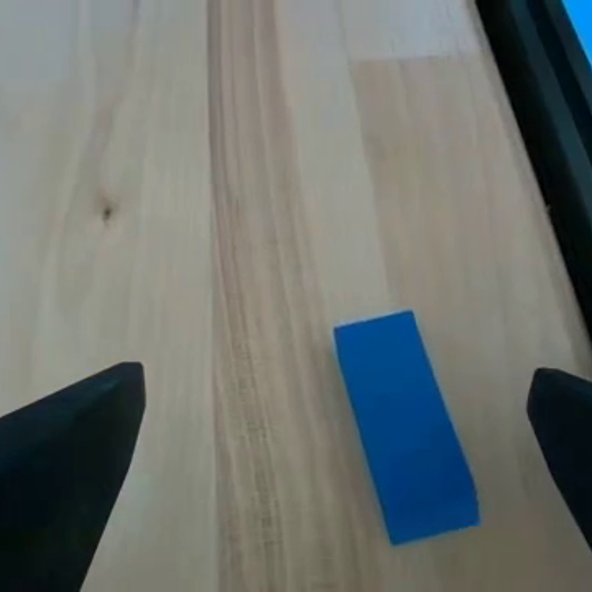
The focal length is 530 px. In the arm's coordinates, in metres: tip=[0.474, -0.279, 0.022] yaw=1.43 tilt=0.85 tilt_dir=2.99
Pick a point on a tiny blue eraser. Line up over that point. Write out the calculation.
Tiny blue eraser: at (407, 428)
Going straight down, the gripper lands at: (331, 422)
Gap right in the image: about 0.017 m
Gap up in the image: about -0.003 m
Image right, in the arm's axes = (cos(yaw), sin(yaw)) = (cos(1.43), sin(1.43)) = (0.140, 0.990)
Image up, in the arm's axes = (-sin(yaw), cos(yaw)) = (-0.990, 0.140)
Move = gap right * image right + gap up * image up = 0.017 * (0.140, 0.990) + (-0.003) * (-0.990, 0.140) = (0.005, 0.016) m
Goal = tip + move = (0.474, -0.279) + (0.005, 0.016) = (0.479, -0.263) m
Distance to move = sqrt(0.005^2 + 0.016^2) = 0.017 m
Lined up before the move (within 0.02 m)? 0.017 < 0.02, so yes
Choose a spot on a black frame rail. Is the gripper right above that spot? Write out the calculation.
Black frame rail: at (579, 181)
Going straight down, the gripper lands at: (331, 422)
Gap right in the image: about 0.073 m
Gap up in the image: about 0.067 m
Image right, in the arm's axes = (cos(yaw), sin(yaw)) = (cos(1.43), sin(1.43)) = (0.140, 0.990)
Image up, in the arm's axes = (-sin(yaw), cos(yaw)) = (-0.990, 0.140)
Move = gap right * image right + gap up * image up = 0.073 * (0.140, 0.990) + 0.067 * (-0.990, 0.140) = (-0.056, 0.082) m
Goal = tip + move = (0.474, -0.279) + (-0.056, 0.082) = (0.418, -0.197) m
Distance to move = sqrt((-0.056)^2 + 0.082^2) = 0.099 m
Lined up (within 0.02 m)? 0.099 >= 0.02, so no
